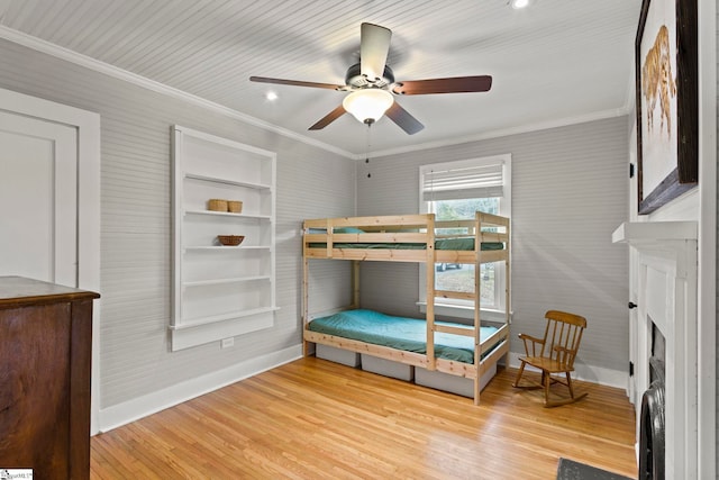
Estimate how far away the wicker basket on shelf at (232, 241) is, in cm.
341.8
